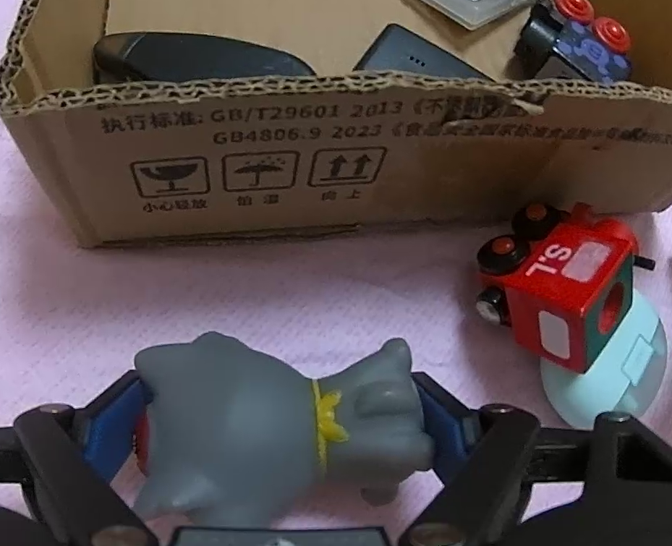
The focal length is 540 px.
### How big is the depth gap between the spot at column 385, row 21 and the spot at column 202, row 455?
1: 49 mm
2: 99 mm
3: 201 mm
2: 99 mm

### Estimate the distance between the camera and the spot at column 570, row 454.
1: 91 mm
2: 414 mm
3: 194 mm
1: 91 mm

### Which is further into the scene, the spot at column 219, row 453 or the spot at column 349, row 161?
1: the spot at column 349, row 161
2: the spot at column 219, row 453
1: the spot at column 349, row 161

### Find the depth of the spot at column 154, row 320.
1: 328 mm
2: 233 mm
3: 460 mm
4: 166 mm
4: 166 mm

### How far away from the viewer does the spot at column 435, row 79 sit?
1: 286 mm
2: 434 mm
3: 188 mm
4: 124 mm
4: 124 mm

